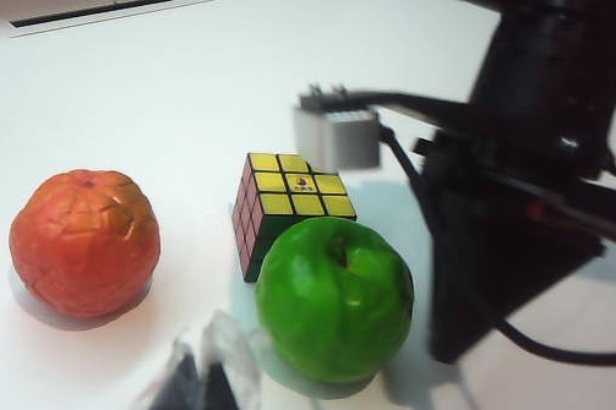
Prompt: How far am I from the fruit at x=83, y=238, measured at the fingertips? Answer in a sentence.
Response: The fruit at x=83, y=238 is located 179 mm from the end effector's fingertips.

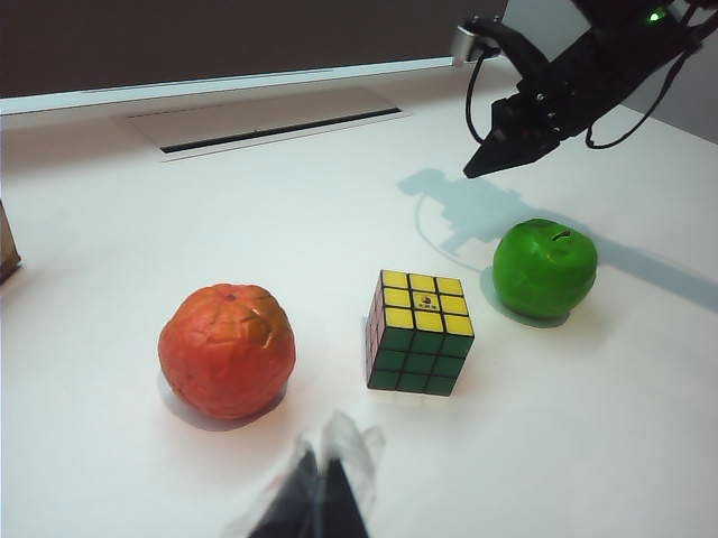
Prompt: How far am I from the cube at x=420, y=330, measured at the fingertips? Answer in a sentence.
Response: The cube at x=420, y=330 is located 217 mm from the end effector's fingertips.

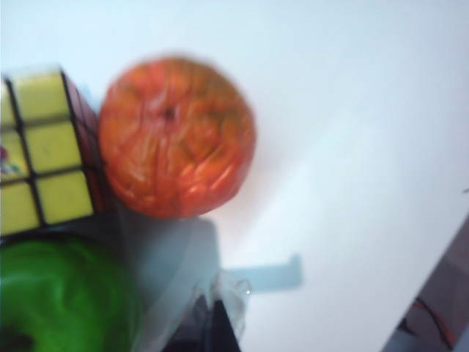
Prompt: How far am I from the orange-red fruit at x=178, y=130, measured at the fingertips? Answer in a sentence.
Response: The orange-red fruit at x=178, y=130 is located 65 mm from the end effector's fingertips.

